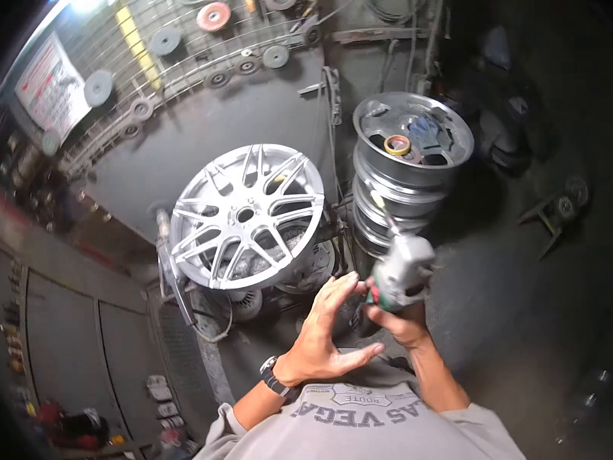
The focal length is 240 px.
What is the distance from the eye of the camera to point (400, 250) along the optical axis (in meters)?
0.278

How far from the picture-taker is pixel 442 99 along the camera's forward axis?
112.2 centimetres

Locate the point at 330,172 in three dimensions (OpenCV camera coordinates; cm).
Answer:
(13.2, -32.4, 129.6)

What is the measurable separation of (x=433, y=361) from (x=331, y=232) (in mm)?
542

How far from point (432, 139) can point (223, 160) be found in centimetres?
79.5

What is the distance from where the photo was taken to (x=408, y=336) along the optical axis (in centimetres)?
30.3

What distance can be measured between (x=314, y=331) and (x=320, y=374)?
2.61 inches

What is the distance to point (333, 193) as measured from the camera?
144.7 centimetres

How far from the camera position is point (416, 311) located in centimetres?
31.7

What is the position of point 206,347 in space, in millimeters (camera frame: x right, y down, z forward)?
(-655, 747, 1275)

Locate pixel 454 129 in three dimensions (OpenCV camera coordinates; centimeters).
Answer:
(62.3, -43.7, 78.8)

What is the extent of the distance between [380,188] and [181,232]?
81.8 cm

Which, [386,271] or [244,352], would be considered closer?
[386,271]

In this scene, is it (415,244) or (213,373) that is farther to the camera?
(213,373)

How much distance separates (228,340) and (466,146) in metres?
1.608

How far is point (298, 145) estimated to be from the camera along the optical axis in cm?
108.7

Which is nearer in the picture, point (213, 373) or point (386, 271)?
point (386, 271)

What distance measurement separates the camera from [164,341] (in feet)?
4.218

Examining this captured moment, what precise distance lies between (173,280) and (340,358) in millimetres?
689

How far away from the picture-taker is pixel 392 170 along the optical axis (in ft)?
2.794

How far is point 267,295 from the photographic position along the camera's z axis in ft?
4.317
